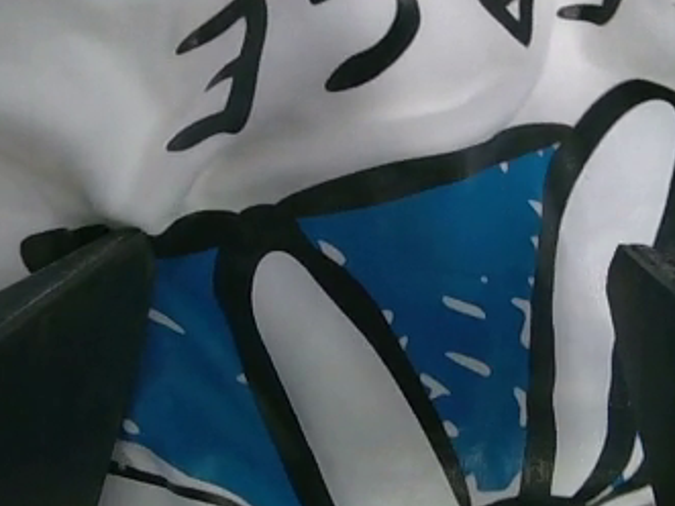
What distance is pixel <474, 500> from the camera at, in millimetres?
Roughly 172 millimetres.
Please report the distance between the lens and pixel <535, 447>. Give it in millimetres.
Roughly 171 millimetres.
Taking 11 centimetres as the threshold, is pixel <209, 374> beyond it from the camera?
Yep.
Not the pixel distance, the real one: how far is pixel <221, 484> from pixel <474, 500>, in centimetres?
Roughly 5.3 centimetres.
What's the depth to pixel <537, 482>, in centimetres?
Roughly 17.2 centimetres.
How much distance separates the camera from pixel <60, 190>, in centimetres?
Roughly 14.3 centimetres.
